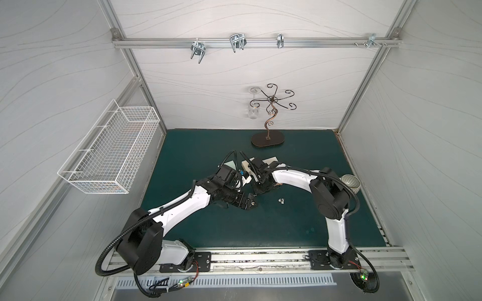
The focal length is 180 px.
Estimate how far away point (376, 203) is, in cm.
95.1
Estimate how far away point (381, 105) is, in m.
0.913
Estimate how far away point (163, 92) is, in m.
1.038
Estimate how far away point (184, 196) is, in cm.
52.6
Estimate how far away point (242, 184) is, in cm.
73.7
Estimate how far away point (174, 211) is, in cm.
48.3
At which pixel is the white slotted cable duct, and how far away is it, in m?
(321, 280), 0.717 m
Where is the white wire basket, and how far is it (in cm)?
(130, 138), 76.0 cm
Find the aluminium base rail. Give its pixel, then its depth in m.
(364, 259), 0.726 m
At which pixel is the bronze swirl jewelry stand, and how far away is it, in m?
(273, 106), 0.988 m
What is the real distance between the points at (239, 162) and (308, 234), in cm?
49.2
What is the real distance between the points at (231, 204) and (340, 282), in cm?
51.9
